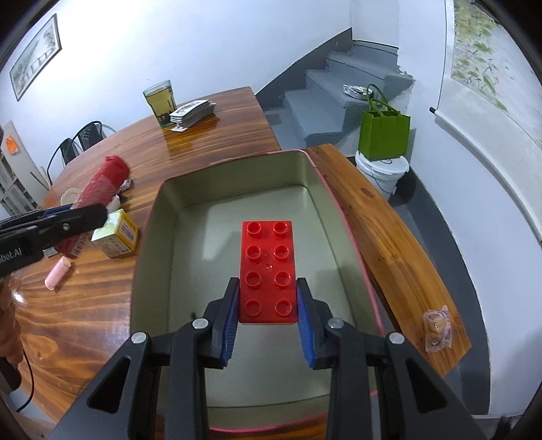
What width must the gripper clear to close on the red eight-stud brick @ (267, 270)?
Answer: 3.0 cm
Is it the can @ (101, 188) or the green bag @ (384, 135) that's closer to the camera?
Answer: the can
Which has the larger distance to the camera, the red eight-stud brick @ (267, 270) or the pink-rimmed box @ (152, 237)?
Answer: the pink-rimmed box
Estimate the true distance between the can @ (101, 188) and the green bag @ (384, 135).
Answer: 112.3 cm
